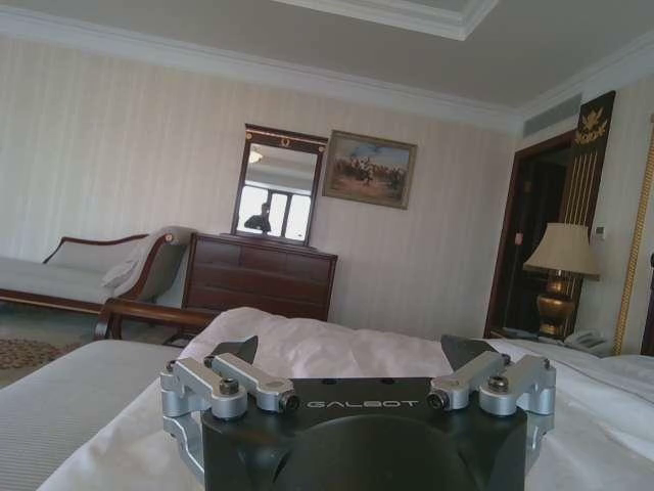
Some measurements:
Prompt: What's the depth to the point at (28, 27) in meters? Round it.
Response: About 3.4m.

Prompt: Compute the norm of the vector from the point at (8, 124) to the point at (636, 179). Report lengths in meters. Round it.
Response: About 4.7m.

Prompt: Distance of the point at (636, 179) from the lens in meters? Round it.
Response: About 2.4m.

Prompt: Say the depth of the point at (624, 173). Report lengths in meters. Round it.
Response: About 2.5m.

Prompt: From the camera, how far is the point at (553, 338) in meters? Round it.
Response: About 2.5m.

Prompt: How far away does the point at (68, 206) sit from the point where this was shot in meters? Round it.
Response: About 3.5m.

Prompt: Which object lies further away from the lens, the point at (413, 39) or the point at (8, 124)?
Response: The point at (8, 124).

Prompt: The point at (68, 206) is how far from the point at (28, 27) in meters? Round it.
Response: About 1.5m.

